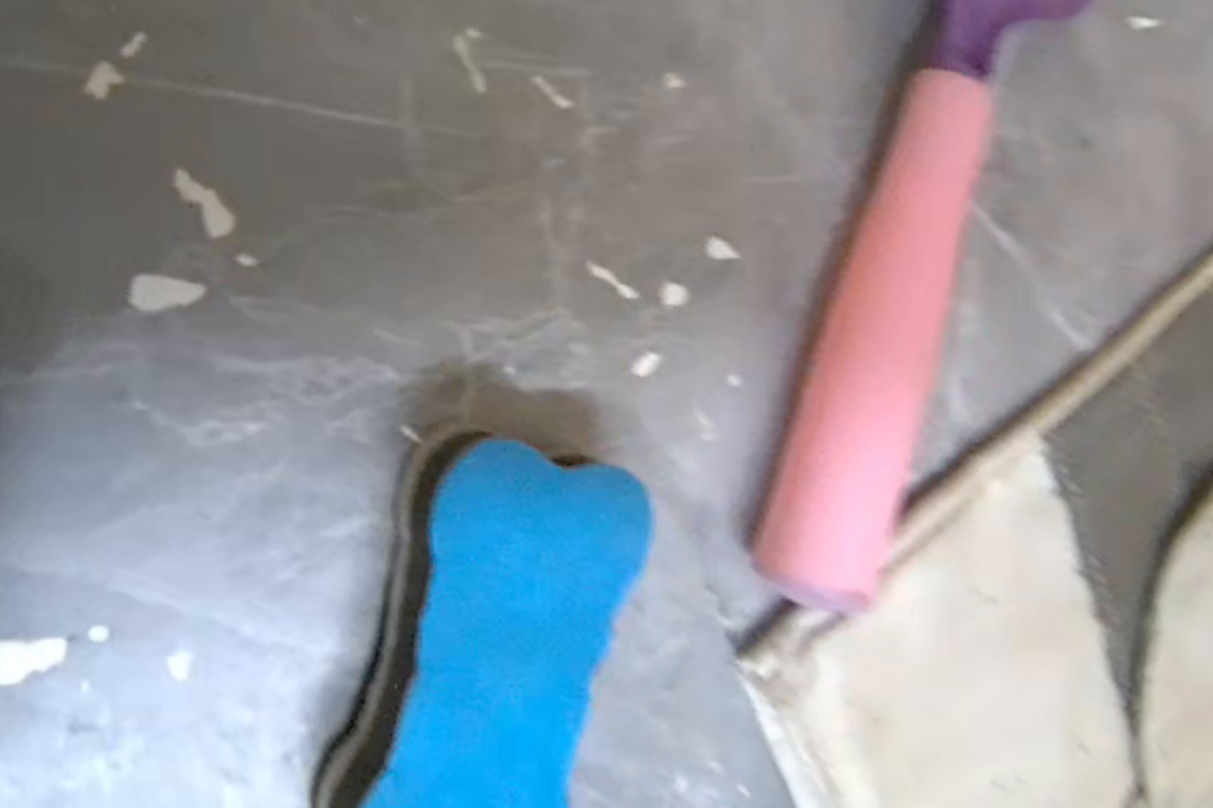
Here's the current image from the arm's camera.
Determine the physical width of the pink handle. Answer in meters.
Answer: 0.025 m.
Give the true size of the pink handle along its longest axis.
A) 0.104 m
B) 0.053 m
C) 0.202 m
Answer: A
